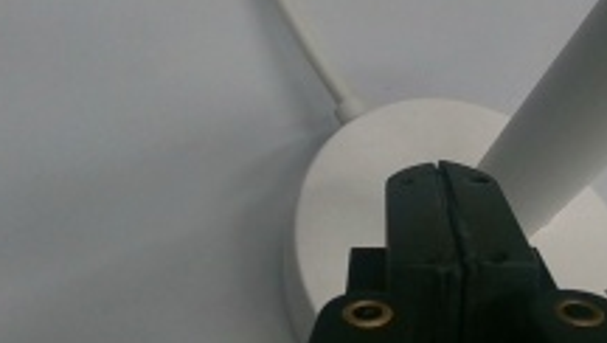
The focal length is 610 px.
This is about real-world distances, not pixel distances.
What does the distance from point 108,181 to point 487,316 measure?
0.489 feet

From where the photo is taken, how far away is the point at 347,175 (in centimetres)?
17.5

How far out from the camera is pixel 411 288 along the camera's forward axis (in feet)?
0.25

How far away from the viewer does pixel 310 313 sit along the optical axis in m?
0.16

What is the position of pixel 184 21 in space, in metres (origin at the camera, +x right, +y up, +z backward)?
(-0.043, 0.055, -0.232)

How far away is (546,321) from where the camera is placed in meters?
0.07

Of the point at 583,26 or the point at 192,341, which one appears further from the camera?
the point at 192,341

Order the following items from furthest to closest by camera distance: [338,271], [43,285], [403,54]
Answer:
1. [403,54]
2. [43,285]
3. [338,271]

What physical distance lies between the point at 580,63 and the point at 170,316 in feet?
0.43

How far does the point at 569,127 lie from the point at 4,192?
0.528 ft

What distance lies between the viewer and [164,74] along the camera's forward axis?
0.22m

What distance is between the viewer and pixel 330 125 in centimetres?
21.9

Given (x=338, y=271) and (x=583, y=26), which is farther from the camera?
(x=338, y=271)

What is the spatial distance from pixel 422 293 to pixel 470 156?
0.12 m

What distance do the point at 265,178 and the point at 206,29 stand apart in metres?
0.07

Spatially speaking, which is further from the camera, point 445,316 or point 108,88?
point 108,88

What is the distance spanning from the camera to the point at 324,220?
0.17m

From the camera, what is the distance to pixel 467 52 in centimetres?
24.8

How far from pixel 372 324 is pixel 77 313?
13.1 cm

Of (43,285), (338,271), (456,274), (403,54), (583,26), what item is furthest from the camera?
(403,54)

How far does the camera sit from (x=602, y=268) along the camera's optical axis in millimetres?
170

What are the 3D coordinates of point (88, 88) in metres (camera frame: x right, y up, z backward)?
(-0.070, 0.027, -0.213)

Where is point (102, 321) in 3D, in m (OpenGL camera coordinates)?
(-0.055, -0.042, -0.177)
